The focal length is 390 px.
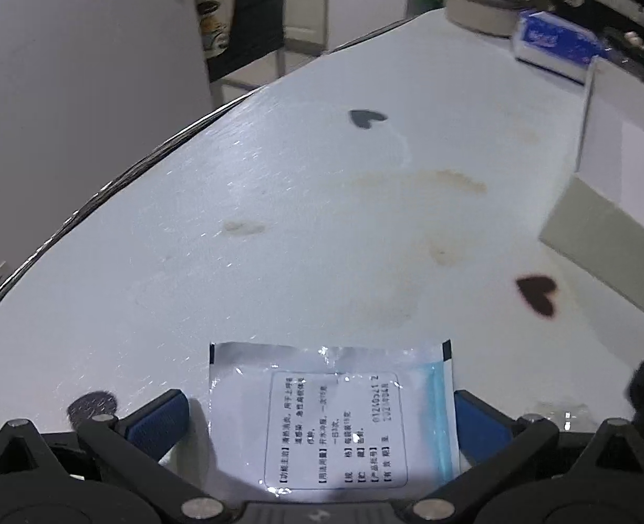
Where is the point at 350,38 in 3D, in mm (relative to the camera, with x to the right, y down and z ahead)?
(145, -1157, 1788)

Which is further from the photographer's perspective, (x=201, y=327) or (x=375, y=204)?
(x=375, y=204)

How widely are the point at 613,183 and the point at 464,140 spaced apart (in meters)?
0.133

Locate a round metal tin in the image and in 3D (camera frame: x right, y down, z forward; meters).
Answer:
[485, 9], at (0.215, -0.344, 0.412)

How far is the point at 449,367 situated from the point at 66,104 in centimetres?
86.7

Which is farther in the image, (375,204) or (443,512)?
(375,204)

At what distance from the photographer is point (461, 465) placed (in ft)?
0.431

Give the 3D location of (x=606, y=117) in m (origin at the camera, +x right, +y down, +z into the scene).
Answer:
(0.307, -0.167, 0.323)

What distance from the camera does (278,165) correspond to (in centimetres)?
24.3

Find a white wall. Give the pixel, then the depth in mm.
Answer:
(56, 51), 573 mm

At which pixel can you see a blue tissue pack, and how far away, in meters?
(558, 43), 0.350 meters

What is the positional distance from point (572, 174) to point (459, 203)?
7.3 centimetres

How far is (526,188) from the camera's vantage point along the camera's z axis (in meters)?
0.240

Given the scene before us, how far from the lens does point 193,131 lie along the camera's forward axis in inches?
10.59

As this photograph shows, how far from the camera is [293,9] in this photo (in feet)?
6.081

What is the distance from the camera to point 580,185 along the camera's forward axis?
0.168 m

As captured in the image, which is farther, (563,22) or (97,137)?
(97,137)

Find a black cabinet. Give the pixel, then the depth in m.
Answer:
(240,14), 0.984 m

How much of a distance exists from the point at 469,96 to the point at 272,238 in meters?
0.239

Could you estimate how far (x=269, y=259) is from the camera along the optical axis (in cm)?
19.6

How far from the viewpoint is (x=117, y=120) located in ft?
2.601

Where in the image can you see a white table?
(298, 214)
